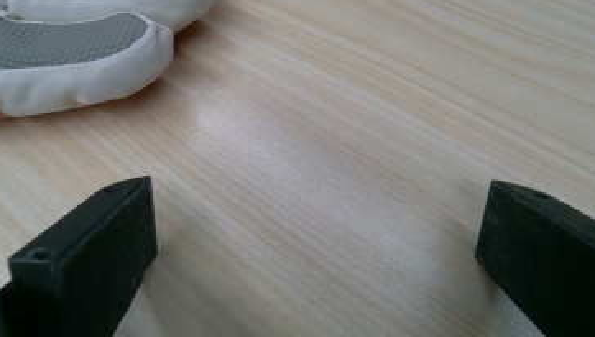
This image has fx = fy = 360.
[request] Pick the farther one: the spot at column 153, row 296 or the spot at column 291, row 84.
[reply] The spot at column 291, row 84
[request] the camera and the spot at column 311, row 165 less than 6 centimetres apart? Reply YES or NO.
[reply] NO
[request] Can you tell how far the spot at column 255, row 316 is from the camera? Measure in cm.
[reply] 9.2 centimetres
